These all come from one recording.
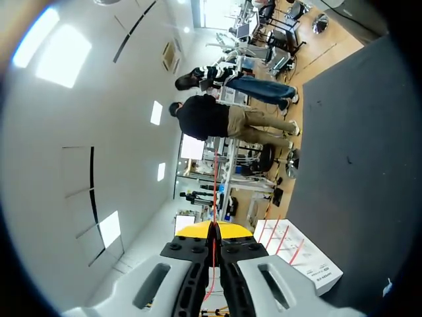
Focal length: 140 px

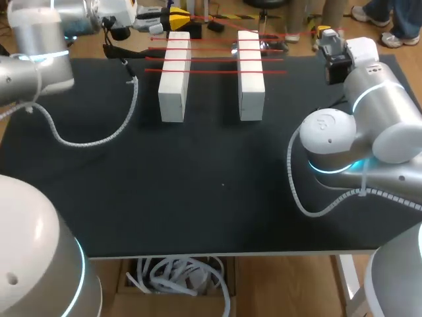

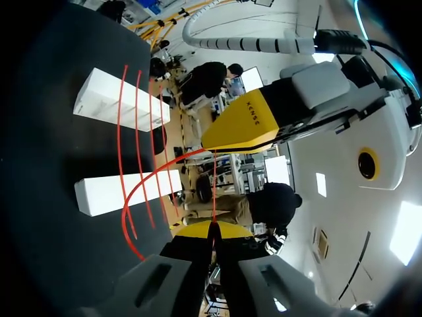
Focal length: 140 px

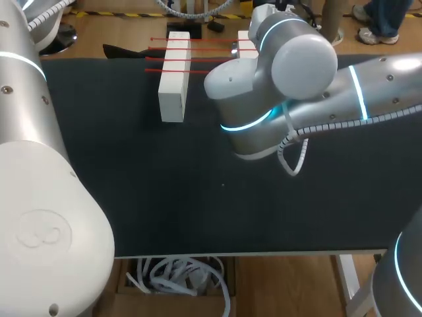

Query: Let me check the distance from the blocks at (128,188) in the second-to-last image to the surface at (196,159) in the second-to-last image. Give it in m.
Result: Measured point to point, the blocks at (128,188) in the second-to-last image and the surface at (196,159) in the second-to-last image are 2.03 m apart.
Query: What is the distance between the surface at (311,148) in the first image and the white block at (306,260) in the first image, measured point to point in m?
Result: A straight line from the surface at (311,148) in the first image to the white block at (306,260) in the first image would be 0.29 m long.
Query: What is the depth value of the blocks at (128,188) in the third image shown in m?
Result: The blocks at (128,188) in the third image shown is at a depth of 0.23 m.
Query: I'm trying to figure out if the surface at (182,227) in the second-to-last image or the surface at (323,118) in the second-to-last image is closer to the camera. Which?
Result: Comparing the surface at (182,227) in the second-to-last image and the surface at (323,118) in the second-to-last image, the smaller distance from the camera belongs to the surface at (323,118) in the second-to-last image.
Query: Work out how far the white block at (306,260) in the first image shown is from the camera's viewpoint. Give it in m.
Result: The picture puts the white block at (306,260) in the first image shown at a depth of 0.17 m.
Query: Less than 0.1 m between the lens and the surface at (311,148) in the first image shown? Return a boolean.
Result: false
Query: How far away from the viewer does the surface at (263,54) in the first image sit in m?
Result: Measured from the camera, the surface at (263,54) in the first image is 1.75 m away.
